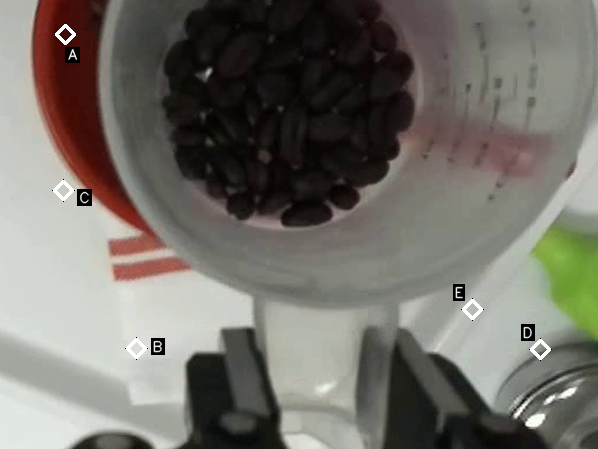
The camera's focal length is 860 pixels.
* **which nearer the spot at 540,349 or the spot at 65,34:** spot at 65,34
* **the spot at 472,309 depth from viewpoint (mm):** 418
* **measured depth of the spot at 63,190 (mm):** 414
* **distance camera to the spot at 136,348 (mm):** 452
